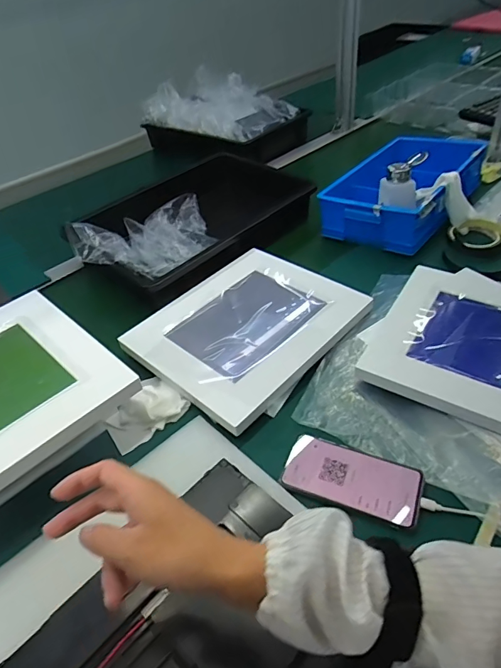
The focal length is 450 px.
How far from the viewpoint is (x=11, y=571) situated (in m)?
0.674

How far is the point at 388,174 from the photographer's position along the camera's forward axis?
76.6cm

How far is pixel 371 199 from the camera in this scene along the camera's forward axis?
806 millimetres

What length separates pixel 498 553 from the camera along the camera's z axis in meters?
0.289

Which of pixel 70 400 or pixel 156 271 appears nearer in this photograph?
pixel 70 400

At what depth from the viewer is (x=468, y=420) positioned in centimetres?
52.1

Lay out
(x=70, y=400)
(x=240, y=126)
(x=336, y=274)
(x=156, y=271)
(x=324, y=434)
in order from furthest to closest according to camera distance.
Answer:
1. (x=240, y=126)
2. (x=336, y=274)
3. (x=156, y=271)
4. (x=324, y=434)
5. (x=70, y=400)

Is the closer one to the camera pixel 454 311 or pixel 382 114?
pixel 454 311

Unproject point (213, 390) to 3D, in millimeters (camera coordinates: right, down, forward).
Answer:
(-48, 72, 576)

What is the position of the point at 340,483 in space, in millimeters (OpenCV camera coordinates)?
(99, 165, 493)

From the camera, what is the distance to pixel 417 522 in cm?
46.1

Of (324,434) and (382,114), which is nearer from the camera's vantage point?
(324,434)

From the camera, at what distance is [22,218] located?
1.144 metres

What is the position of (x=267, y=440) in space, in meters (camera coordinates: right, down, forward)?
(0.020, 0.127, 0.534)

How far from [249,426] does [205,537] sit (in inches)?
10.12

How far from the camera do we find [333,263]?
33.70 inches

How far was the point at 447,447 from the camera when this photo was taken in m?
0.514

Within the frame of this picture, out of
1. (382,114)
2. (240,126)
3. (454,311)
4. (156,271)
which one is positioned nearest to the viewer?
(454,311)

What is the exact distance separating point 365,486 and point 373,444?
0.187 ft

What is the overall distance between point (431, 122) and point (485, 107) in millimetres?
186

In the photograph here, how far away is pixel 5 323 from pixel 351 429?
0.455 m

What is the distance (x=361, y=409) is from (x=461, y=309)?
210mm

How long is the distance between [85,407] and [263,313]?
0.292 m
